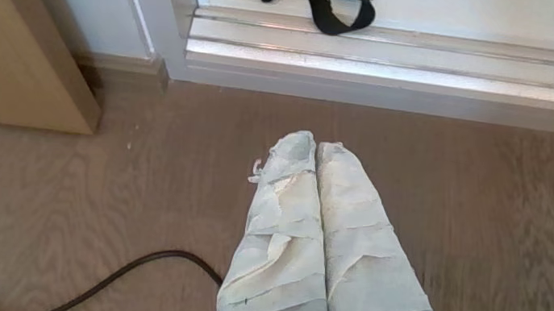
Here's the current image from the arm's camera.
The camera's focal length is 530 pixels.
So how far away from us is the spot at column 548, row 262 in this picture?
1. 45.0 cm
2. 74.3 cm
2
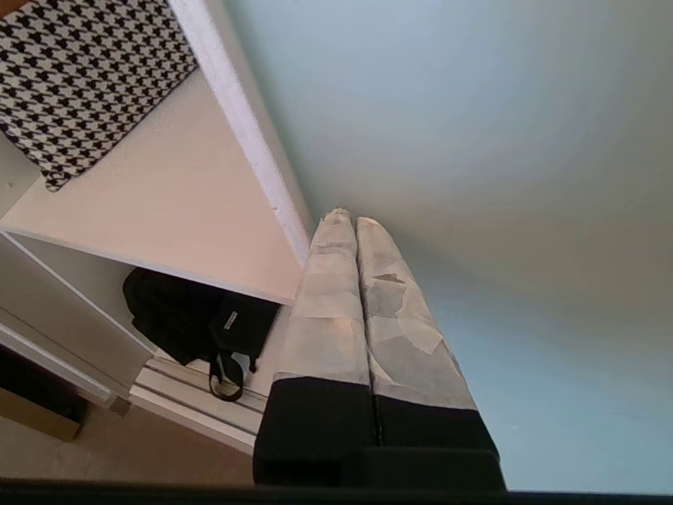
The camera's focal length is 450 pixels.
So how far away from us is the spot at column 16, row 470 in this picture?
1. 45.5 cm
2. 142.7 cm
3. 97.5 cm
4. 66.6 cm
3
